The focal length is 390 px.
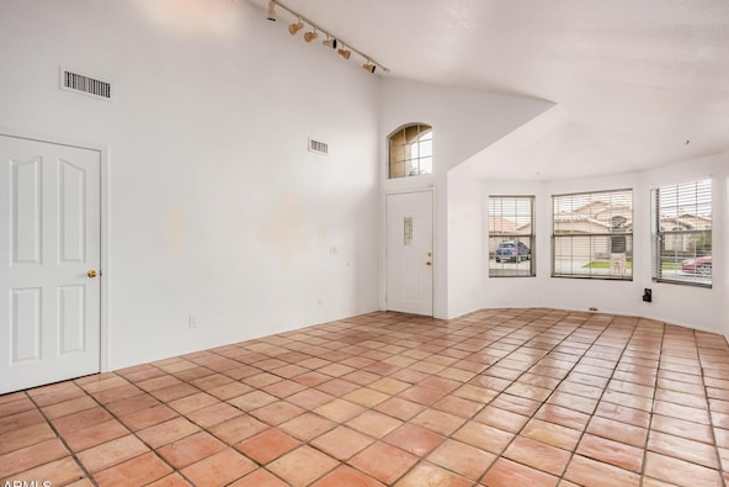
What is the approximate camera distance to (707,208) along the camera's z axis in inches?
206

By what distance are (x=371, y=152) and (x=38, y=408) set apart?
17.3 feet

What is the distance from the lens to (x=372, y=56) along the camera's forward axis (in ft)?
18.0

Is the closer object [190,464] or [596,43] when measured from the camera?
[190,464]

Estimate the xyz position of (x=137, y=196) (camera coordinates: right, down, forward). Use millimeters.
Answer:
(-2216, -455, 3734)

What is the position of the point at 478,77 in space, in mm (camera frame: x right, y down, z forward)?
(1435, -2098, 4924)

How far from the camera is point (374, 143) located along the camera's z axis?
21.6 ft

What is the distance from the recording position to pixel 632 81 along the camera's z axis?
3485mm

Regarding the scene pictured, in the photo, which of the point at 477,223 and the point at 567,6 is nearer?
the point at 567,6

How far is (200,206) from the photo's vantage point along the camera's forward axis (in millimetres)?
4209

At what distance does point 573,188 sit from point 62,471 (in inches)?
294

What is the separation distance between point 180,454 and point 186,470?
19cm

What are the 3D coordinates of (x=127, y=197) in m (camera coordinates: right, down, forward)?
(-2.27, -0.44, 3.67)

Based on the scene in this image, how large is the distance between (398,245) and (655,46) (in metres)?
4.25

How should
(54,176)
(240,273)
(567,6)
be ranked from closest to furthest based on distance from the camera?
(567,6) → (54,176) → (240,273)

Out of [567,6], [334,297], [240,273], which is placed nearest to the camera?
[567,6]

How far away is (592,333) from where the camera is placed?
5.18m

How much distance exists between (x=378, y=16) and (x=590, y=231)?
16.7 feet

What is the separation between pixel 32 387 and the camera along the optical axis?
314 centimetres

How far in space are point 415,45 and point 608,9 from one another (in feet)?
7.61

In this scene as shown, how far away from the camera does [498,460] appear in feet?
6.99

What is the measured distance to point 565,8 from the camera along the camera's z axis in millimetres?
2729

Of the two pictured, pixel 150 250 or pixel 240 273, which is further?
pixel 240 273
